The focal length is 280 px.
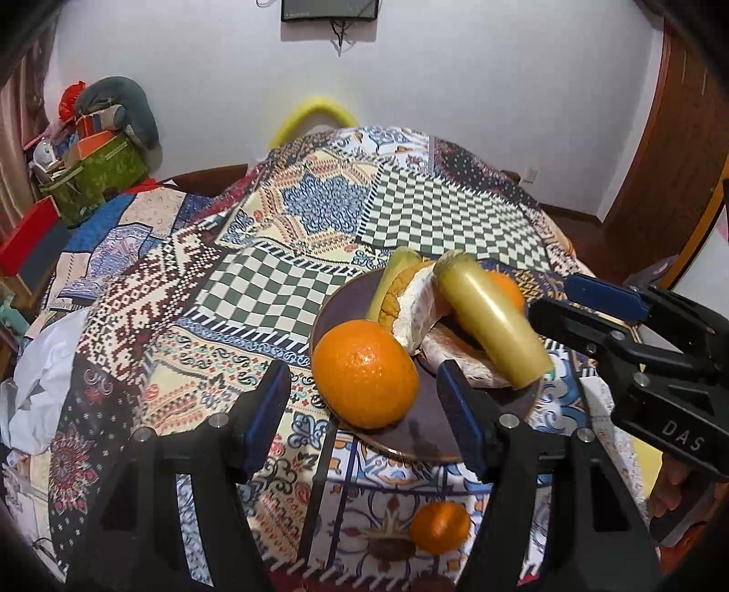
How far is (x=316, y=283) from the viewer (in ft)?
0.892

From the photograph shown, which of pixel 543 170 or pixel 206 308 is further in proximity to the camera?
pixel 543 170

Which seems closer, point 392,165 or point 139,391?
point 139,391

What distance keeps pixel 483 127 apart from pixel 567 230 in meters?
0.960

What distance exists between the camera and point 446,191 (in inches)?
16.84

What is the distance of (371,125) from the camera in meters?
1.169

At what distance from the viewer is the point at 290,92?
0.996 meters

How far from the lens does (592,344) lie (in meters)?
0.085

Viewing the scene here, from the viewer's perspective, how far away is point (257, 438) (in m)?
0.072

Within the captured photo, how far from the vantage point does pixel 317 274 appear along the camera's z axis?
0.282 metres

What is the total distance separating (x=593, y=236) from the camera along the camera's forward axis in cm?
155.8

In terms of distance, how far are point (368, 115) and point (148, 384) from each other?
1342 millimetres

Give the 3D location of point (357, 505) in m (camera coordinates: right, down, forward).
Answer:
(-0.005, 0.134, 0.140)

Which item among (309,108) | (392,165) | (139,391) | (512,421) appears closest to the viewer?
(512,421)

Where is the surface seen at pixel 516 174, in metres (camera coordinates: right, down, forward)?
(0.488, -0.384, 0.753)

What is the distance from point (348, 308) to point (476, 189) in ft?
1.198

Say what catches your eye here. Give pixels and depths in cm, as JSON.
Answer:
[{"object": "large orange", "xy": [366, 380], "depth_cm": 13.9}, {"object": "plate", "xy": [424, 437], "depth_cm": 16.7}, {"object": "small orange", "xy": [440, 528], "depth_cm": 11.0}, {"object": "patterned quilt", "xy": [283, 282], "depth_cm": 26.8}]

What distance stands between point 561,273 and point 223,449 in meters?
0.411
